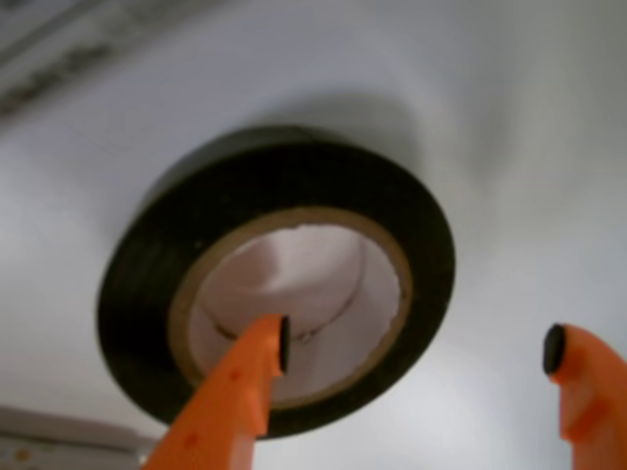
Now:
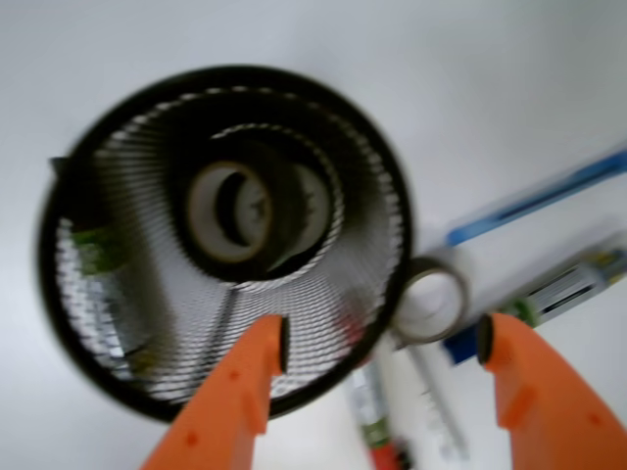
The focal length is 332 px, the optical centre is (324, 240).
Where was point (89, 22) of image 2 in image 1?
out of view
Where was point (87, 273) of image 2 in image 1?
out of view
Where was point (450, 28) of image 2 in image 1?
out of view
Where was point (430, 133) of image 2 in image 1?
out of view
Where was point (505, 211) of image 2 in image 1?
out of view
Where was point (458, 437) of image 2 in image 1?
out of view
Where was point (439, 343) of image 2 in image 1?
out of view
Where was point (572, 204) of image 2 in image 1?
out of view
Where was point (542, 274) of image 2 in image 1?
out of view
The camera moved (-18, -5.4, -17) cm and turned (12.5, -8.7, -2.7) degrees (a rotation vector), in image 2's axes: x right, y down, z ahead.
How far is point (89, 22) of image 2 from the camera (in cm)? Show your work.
In image 1: out of view, so can't triangulate
Depth ≈ 15.1 cm
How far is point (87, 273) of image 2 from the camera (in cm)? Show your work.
In image 1: out of view, so can't triangulate
Depth ≈ 15.9 cm
